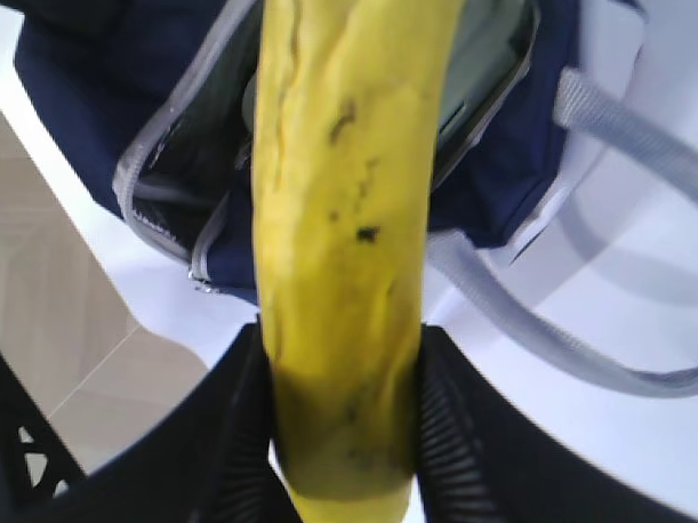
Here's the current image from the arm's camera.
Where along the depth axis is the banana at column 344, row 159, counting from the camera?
Maybe 8.4 cm.

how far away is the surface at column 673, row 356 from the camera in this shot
Roughly 28.3 cm from the viewpoint.

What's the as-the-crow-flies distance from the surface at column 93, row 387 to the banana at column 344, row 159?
174.3 cm

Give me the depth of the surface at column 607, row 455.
It's about 29.3 cm away.

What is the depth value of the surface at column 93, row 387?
The depth is 162.3 cm.

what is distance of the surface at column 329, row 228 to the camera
8.9 cm.

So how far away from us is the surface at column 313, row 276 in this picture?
About 9.2 cm.

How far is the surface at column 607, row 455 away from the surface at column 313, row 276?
Around 26.1 cm.

